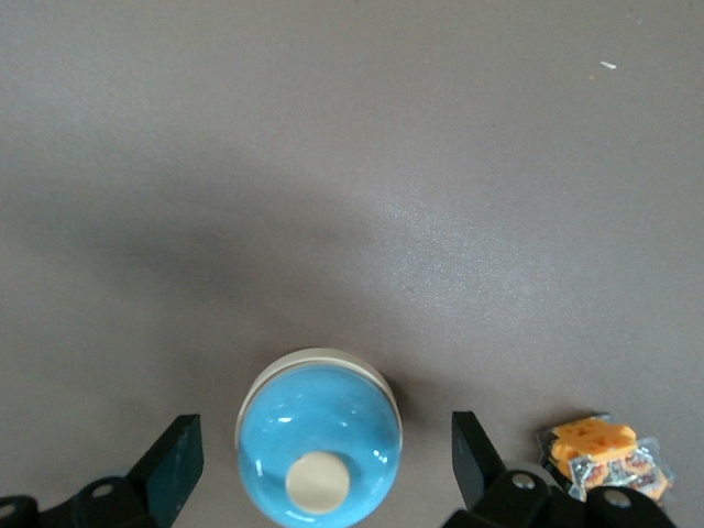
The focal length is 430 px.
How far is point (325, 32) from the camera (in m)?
0.165
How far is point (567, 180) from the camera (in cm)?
17.0
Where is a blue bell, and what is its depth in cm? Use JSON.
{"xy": [319, 452], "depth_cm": 13.3}
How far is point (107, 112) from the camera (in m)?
0.164
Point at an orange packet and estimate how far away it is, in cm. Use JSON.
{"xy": [600, 452], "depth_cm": 14.9}
